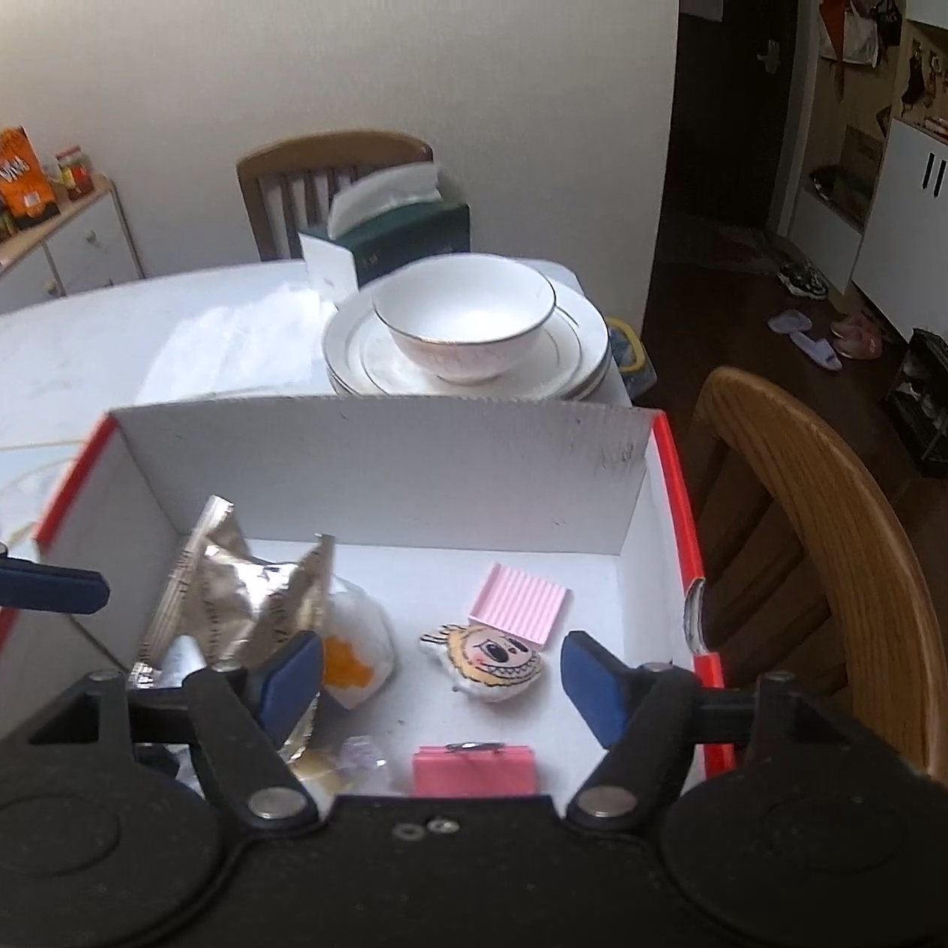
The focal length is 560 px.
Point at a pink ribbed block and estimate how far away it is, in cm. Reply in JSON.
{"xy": [521, 603], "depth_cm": 29.6}
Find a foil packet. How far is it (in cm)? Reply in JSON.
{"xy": [241, 607], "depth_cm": 21.0}
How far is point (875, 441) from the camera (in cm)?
140.8
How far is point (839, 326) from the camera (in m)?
1.744
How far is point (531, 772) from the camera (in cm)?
21.1
